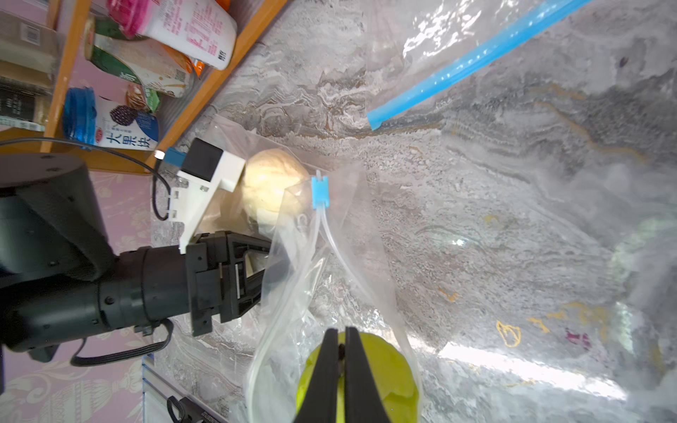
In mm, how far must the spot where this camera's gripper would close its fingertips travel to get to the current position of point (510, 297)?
138

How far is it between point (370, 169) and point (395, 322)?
0.13m

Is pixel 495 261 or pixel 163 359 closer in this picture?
pixel 495 261

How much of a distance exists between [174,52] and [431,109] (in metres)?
0.39

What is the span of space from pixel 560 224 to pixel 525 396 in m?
0.11

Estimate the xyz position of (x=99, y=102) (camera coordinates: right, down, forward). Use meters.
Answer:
(-0.393, -0.161, 0.389)

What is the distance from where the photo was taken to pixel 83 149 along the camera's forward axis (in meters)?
0.40

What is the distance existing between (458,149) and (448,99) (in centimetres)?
3.8

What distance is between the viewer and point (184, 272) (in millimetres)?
192

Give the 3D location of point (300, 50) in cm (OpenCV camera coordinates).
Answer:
(-4.5, -17.1, 27.8)

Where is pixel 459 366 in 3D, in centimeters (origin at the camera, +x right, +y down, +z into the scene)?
(9.3, 11.4, 18.2)

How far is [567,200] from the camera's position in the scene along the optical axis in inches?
5.85

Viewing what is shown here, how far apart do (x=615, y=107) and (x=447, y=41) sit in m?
0.11

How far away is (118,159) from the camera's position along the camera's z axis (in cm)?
45.2

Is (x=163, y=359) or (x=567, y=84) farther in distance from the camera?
(x=163, y=359)

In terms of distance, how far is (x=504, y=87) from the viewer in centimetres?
16.8

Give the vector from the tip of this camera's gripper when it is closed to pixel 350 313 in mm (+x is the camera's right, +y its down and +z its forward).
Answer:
(11, 48, 141)

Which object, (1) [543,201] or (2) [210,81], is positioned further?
(2) [210,81]

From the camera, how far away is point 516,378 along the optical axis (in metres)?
0.16

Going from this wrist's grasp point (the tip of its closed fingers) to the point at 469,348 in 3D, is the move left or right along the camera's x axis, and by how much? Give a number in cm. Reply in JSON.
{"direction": "right", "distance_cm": 9.7}

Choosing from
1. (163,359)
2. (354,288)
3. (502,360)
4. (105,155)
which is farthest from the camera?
(163,359)

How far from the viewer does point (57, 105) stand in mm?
303

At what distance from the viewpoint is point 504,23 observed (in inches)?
6.63

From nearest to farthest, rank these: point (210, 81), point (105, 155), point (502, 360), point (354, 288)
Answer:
point (502, 360)
point (354, 288)
point (210, 81)
point (105, 155)

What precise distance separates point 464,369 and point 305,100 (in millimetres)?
282

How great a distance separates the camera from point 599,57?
0.14 metres

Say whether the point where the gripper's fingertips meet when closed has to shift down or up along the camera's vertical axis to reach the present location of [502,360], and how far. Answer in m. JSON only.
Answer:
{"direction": "down", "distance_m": 0.050}
